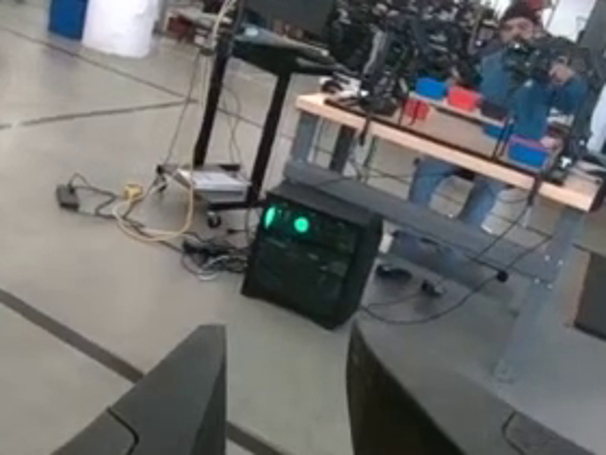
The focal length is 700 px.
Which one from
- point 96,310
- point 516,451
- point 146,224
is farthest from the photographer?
point 146,224

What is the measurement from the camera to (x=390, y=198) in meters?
3.341

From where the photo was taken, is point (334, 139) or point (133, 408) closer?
point (133, 408)

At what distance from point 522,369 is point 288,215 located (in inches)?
46.34

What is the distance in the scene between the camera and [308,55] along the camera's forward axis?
315.2 cm

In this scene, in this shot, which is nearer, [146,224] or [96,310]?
[96,310]

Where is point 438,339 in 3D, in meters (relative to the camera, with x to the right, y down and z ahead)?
(0.575, 0.487, 3.144)

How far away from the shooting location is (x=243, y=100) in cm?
522.4

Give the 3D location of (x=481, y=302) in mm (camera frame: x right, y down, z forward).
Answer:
(876, 375, 3636)

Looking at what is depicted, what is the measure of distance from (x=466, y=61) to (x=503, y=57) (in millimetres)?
167

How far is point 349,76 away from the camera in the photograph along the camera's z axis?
3.173 m

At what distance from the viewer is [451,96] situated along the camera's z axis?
2957 mm

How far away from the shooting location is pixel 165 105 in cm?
559.8

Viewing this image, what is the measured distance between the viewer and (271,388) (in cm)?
254.8

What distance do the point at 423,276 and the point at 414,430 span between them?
3.726 meters

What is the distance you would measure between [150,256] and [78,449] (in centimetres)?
331.6

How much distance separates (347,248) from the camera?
309.5 centimetres

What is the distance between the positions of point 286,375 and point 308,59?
1398 mm

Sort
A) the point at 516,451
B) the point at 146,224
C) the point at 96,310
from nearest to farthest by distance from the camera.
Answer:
1. the point at 516,451
2. the point at 96,310
3. the point at 146,224

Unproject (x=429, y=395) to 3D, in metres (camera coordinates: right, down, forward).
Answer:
(0.014, 0.019, 0.082)

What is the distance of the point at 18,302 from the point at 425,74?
6.168ft

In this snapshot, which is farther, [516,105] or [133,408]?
[516,105]

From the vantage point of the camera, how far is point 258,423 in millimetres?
2333
